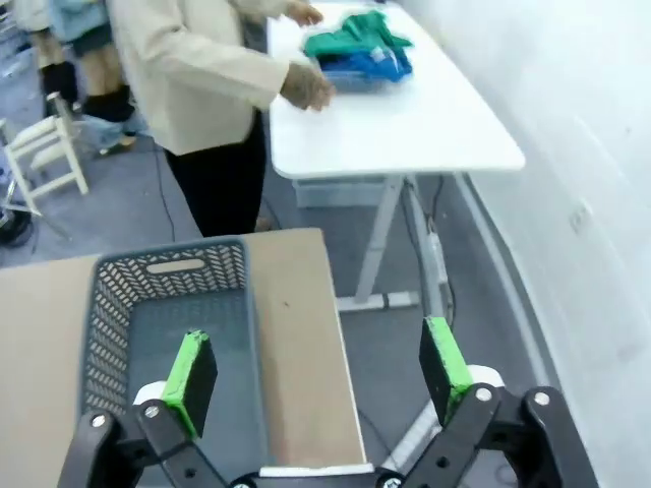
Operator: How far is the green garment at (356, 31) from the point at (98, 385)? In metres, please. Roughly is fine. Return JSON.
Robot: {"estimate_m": 0.87}
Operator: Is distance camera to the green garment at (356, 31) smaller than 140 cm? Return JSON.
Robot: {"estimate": true}
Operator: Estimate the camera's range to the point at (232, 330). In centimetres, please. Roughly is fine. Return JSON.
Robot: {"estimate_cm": 52}
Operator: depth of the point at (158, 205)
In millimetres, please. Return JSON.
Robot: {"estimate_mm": 1812}
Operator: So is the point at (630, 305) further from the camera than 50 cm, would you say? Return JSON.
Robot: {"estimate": true}
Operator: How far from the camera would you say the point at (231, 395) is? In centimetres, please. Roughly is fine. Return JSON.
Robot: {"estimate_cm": 47}
